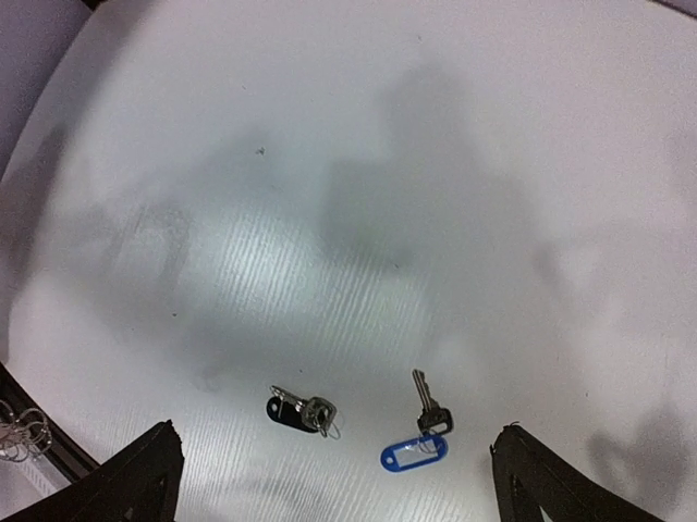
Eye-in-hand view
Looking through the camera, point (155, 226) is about 35.1 centimetres away.
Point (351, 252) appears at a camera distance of 29.1 centimetres.
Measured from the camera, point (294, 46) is 35.9 centimetres away.
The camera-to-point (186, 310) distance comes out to 31.9 centimetres.
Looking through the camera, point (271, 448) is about 27.2 centimetres away.
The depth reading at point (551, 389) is 22.9 centimetres.
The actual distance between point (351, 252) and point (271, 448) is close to 17.1 centimetres.
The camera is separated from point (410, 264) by 27.7 centimetres.
